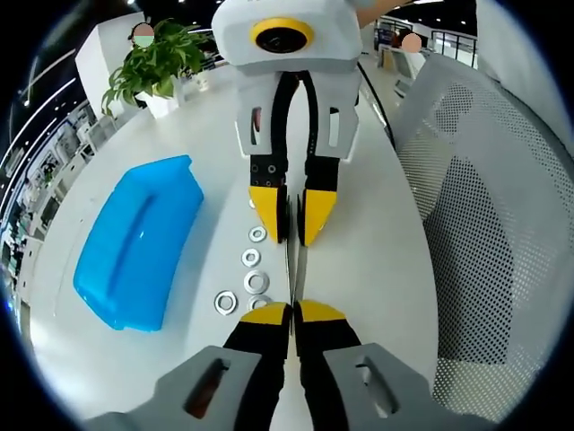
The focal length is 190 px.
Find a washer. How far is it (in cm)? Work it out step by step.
Position in the image: (252, 289)
Opposite edges: (256, 270), (256, 294)
Span in the image = 294 − 270 = 24 px
Actual span ≈ 1.8 cm
Distance from the camera = focal length × actual span / span in the image = 190 × 1.8 / 24 = 14.2 cm
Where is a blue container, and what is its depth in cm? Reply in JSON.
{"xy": [140, 283], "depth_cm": 10.0}
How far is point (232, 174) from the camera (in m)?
0.213
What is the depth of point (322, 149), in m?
0.112
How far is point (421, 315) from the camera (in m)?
0.102
